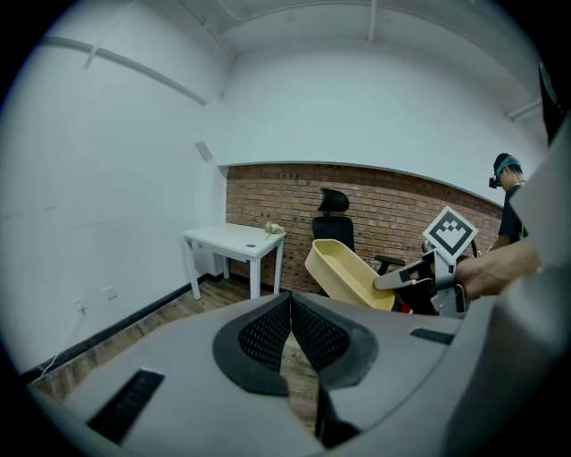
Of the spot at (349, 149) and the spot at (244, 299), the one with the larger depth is the spot at (244, 299).
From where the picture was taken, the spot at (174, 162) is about 96.0 centimetres away.
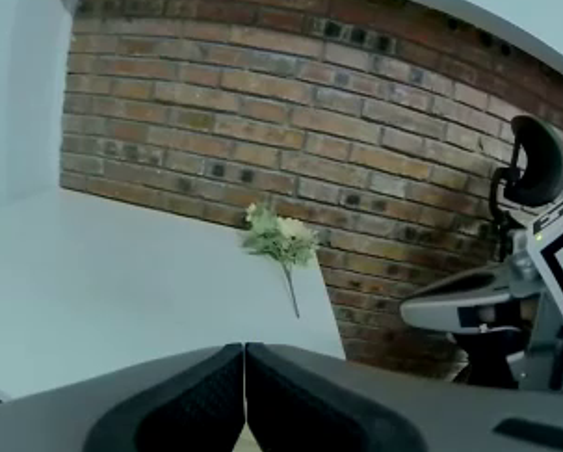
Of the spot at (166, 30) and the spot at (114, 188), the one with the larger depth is the spot at (114, 188).
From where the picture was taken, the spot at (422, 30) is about 61.3 centimetres away.
